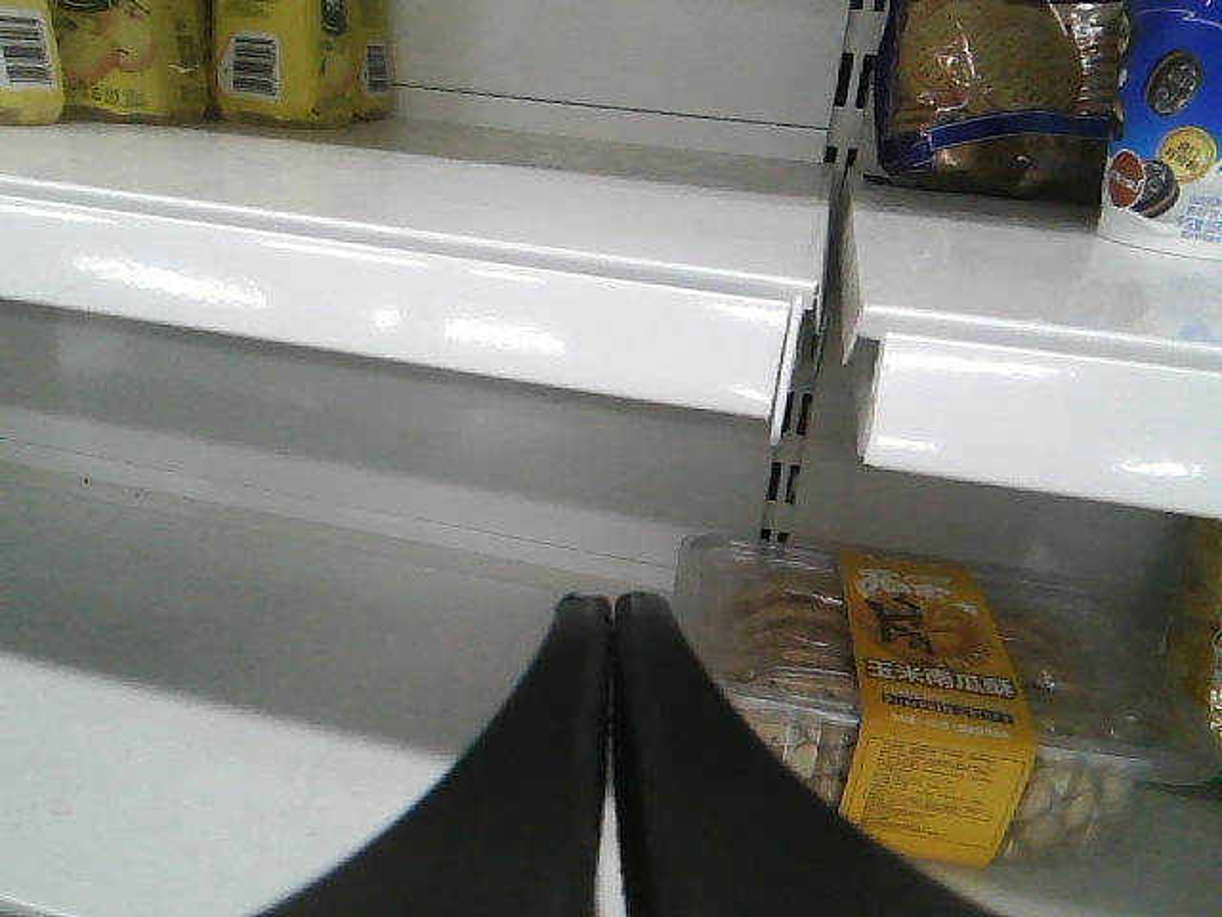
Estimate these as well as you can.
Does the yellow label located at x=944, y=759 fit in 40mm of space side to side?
no

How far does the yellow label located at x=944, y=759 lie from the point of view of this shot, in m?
approx. 0.407m

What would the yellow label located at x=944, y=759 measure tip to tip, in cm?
approx. 15.2cm

